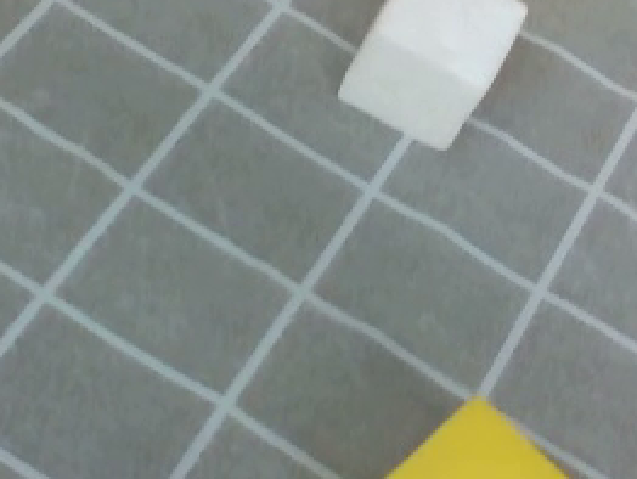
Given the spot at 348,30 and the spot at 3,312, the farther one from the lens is the spot at 348,30.
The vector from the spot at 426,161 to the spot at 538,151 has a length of 33 mm.
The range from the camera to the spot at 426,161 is 383 mm.
